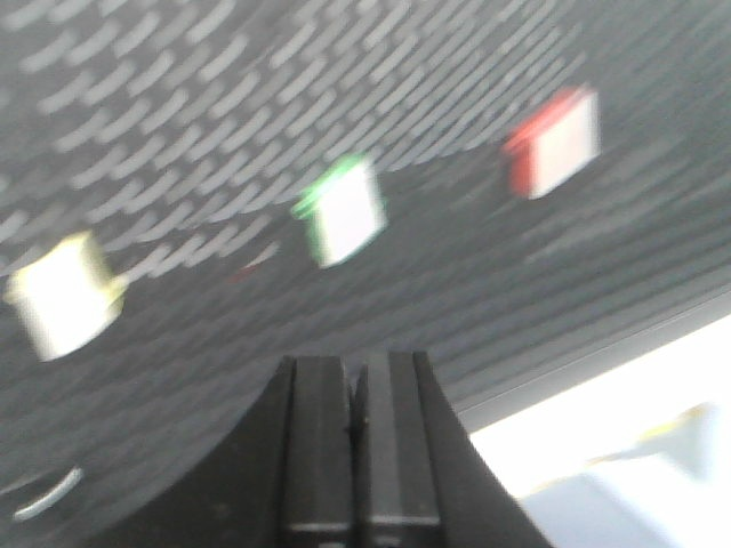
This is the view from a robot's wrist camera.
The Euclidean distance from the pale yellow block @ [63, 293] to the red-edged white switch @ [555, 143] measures twenty-six centimetres.
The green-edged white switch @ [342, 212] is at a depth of twenty-eight centimetres.
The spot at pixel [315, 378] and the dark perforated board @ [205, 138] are seventeen centimetres apart.
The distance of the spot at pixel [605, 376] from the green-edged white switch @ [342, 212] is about twenty-three centimetres.
